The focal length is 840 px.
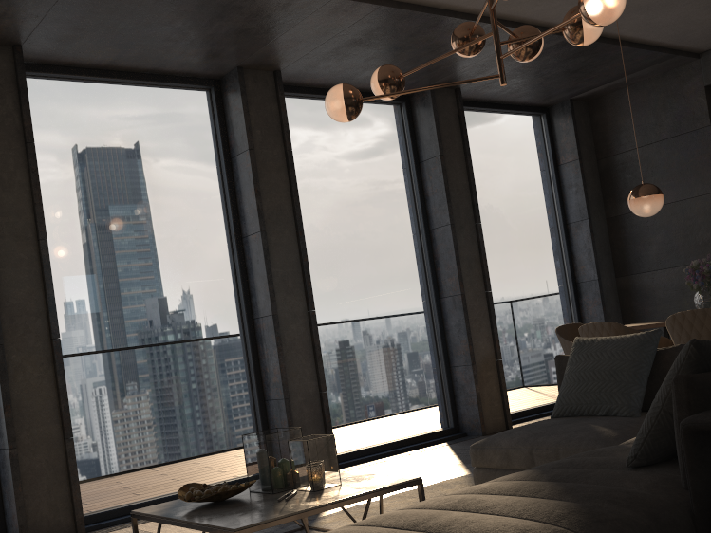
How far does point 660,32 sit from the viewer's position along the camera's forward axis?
277 inches

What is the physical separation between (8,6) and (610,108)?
5921mm

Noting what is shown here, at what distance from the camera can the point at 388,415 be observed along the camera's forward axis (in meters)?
6.80

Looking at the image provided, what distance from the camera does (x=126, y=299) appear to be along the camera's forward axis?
5.55m

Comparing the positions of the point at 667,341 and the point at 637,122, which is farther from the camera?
the point at 637,122

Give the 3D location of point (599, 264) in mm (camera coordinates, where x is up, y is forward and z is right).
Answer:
(17, 8422, 2402)

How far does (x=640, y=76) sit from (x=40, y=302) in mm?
5856

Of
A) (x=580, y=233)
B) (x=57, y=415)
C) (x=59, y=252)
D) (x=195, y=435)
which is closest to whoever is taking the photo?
(x=57, y=415)

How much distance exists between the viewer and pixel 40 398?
482 cm

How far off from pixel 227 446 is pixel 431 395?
2.02 meters

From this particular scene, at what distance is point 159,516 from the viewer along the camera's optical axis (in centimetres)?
343

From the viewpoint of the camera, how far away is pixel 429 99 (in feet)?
23.9

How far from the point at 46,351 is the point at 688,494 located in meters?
3.71

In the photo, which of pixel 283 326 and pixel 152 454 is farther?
pixel 283 326

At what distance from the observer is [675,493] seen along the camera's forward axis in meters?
2.50

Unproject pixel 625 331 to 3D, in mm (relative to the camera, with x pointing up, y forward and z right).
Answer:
(-410, 5319, 1682)

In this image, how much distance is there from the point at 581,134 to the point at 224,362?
4.59 meters

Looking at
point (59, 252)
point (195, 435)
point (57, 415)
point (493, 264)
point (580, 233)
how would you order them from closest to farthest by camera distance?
point (57, 415) → point (59, 252) → point (195, 435) → point (493, 264) → point (580, 233)

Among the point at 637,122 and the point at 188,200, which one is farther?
the point at 637,122

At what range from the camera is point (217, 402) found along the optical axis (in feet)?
19.2

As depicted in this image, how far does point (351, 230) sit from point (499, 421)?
6.84 ft

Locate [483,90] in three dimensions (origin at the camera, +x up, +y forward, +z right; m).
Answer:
(1.57, 7.71, 1.15)

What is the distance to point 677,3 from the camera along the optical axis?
6.41 meters
